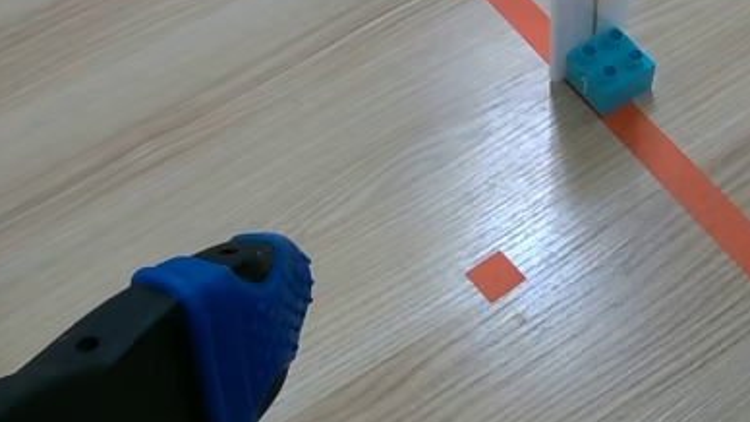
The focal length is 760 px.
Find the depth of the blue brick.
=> Approximately 37.1 cm
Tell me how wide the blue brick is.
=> Approximately 3.8 cm
